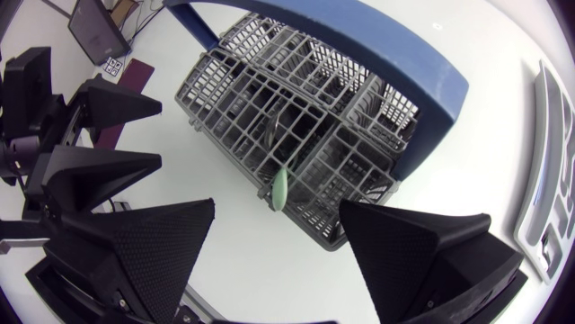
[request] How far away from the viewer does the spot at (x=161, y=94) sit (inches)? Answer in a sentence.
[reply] From the viewpoint of this photo, the spot at (x=161, y=94) is 15.8 in away.
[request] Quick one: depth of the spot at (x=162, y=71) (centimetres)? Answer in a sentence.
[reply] The spot at (x=162, y=71) has a depth from the camera of 42.8 cm.
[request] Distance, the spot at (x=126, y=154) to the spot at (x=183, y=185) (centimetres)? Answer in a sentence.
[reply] In the real scene, the spot at (x=126, y=154) and the spot at (x=183, y=185) are separated by 23.7 cm, point to point.
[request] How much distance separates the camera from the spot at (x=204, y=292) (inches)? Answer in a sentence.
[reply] In camera coordinates, the spot at (x=204, y=292) has a depth of 10.2 in.
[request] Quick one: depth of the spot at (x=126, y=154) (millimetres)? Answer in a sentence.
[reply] Along the camera's viewing axis, the spot at (x=126, y=154) is 97 mm out.
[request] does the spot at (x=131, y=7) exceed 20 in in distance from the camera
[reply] yep
